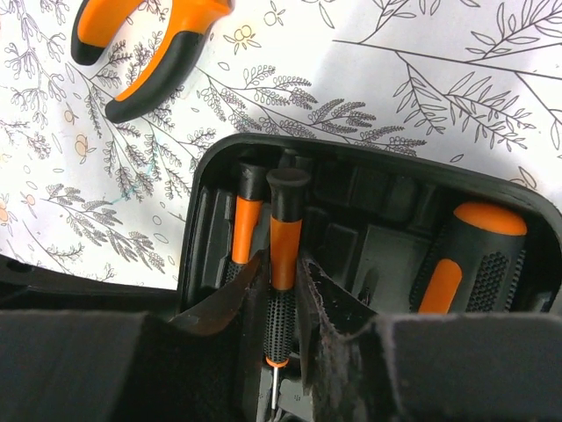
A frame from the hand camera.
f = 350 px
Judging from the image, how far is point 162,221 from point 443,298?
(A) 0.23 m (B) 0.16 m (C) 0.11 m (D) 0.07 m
(B)

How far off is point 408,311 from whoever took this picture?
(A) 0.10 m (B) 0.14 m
(B)

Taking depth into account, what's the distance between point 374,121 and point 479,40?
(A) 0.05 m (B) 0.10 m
(A)

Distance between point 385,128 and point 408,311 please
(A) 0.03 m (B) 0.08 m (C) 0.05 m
(B)

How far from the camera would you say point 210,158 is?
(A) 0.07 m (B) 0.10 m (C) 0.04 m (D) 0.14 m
(D)

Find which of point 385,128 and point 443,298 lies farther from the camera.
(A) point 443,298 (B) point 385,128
(B)

